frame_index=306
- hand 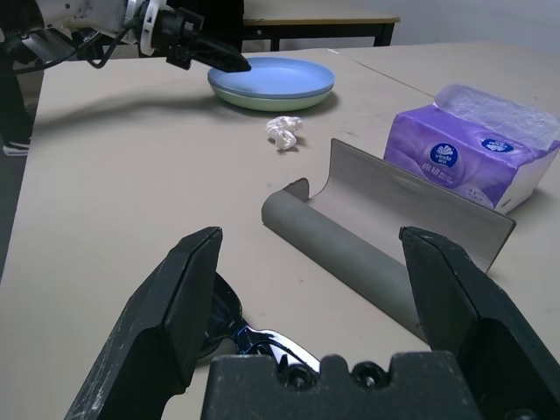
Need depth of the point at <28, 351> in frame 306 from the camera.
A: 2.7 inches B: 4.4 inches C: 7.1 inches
C
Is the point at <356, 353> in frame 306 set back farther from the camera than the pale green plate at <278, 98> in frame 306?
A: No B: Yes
A
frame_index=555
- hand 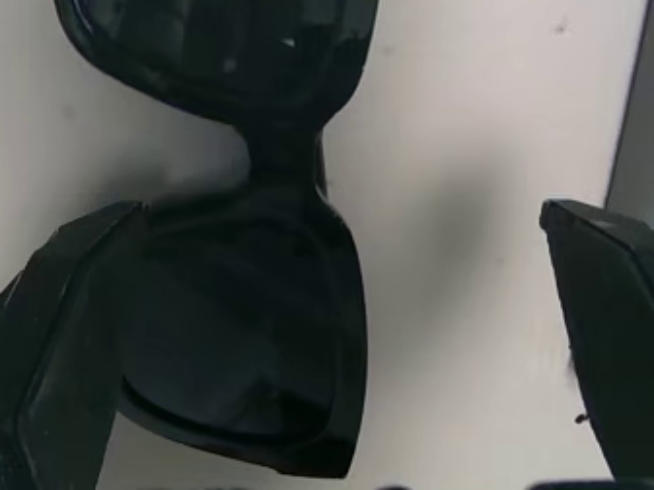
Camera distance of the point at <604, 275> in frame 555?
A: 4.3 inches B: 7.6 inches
A
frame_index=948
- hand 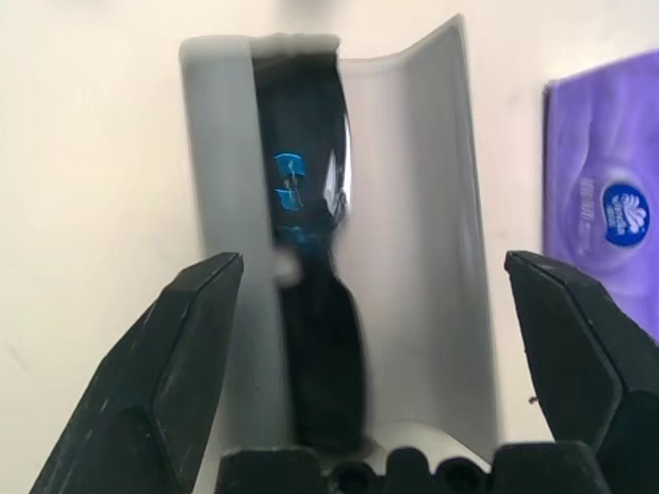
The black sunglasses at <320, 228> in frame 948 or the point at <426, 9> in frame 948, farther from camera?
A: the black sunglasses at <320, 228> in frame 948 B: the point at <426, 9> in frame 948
B
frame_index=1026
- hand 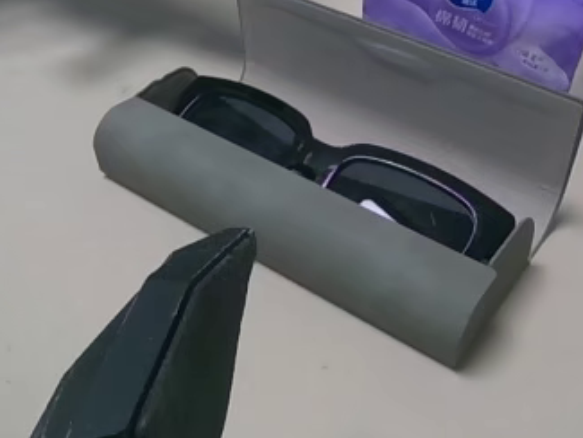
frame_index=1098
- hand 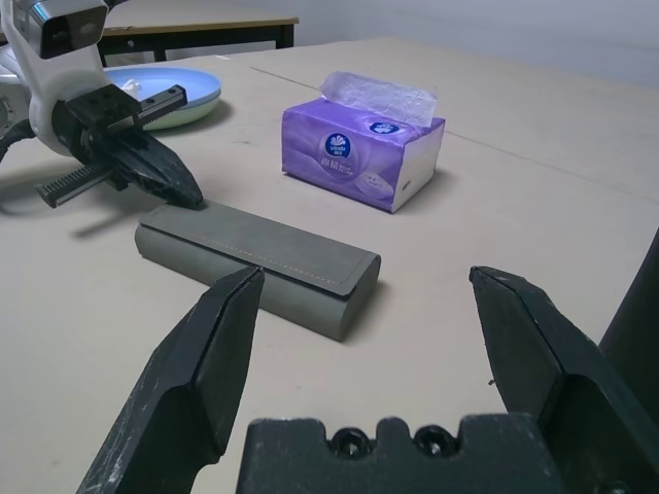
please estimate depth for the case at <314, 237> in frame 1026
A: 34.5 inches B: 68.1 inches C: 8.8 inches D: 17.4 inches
C
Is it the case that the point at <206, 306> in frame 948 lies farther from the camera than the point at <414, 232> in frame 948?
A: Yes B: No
B
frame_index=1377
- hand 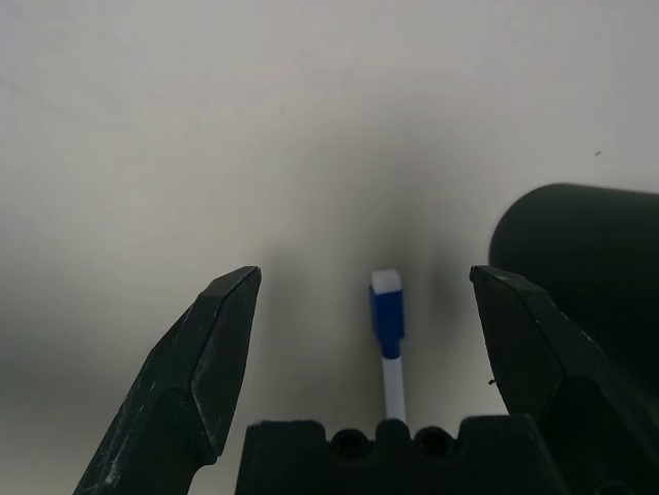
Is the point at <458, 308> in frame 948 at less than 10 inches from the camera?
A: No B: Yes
B
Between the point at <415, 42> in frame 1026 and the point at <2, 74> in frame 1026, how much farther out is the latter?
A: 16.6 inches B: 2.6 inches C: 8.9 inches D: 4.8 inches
B
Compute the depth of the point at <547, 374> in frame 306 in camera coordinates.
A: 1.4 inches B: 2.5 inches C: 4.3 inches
B
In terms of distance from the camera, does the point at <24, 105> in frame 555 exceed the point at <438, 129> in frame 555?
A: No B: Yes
A
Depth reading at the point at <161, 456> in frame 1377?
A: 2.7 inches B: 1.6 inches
A
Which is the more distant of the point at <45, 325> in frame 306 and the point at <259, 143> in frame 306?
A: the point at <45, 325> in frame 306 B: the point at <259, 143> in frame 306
B
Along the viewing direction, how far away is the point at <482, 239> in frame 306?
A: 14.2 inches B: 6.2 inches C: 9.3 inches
C
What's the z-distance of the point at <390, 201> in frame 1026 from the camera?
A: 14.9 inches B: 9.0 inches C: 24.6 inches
B
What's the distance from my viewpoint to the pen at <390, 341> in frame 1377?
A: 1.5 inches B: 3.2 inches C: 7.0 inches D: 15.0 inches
C
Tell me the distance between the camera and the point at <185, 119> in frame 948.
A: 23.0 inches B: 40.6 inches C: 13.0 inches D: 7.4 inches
D
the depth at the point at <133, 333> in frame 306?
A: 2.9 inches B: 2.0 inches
A
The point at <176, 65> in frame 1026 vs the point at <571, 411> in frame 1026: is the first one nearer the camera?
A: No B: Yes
A
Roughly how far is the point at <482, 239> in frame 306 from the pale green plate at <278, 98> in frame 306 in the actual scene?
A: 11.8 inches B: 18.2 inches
A
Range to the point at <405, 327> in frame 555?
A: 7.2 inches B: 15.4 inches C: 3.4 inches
A
